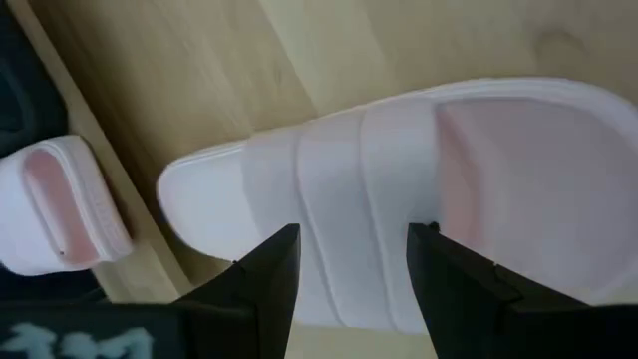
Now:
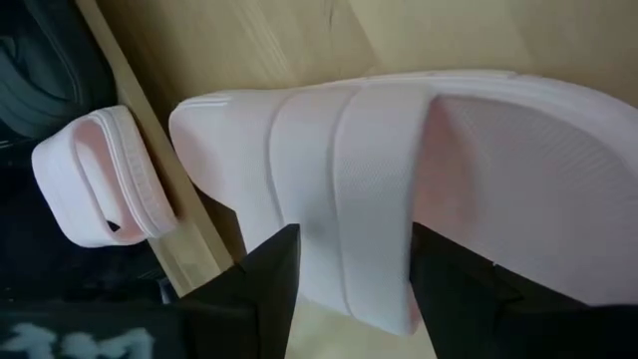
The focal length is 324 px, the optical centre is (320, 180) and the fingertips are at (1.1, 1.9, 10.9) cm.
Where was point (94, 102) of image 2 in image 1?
[44, 127]
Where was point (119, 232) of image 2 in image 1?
[71, 258]
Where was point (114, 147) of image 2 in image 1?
[73, 177]
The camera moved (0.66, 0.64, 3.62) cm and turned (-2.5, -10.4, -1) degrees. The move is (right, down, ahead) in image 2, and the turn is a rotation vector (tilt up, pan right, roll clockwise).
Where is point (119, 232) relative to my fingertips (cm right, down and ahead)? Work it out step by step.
In image 1: (71, 258)
Lens distortion: small
Corrected for the turn = (71, 258) rotated by (2.5, 10.4, 1) degrees = (154, 232)
Disparity in x = 154 − 119 = 35 px
Pixels from centre = 154 − 320 = -166 px
Depth = (focal length × move right − pixels from centre × move ahead) ÷ disparity = (324 × 0.66 − (-166) × 3.62) ÷ 35 = (213.84 − (-600.92)) ÷ 35 = 814.76 ÷ 35 = 23.3 cm
Right of the camera ≈ -14.7 cm
Down from the camera ≈ 3.8 cm
Offset = (right, down, depth) − fingertips = (-14.7, 3.8, 23.3) − (1.1, 1.9, 10.9) = (-15.8, 1.9, 12.4) cm
Between the fingers? no
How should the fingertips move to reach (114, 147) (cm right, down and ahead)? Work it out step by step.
In image 1: (73, 177)
Lens distortion: small
Corrected for the turn = (73, 177) rotated by (2.5, 10.4, 1) degrees = (155, 161)
Disparity in x = 155 − 114 = 41 px
Pixels from centre = 155 − 320 = -165 px
Depth = (focal length × move right − pixels from centre × move ahead) ÷ disparity = (324 × 0.66 − (-165) × 3.62) ÷ 41 = (213.84 − (-597.3)) ÷ 41 = 811.14 ÷ 41 = 19.8 cm
Right of the camera ≈ -12.8 cm
Down from the camera ≈ -2.1 cm
Offset = (right, down, depth) − fingertips = (-12.8, -2.1, 19.8) − (1.1, 1.9, 10.9) = (-13.9, -4.0, 8.9) cm
Between the fingers? no
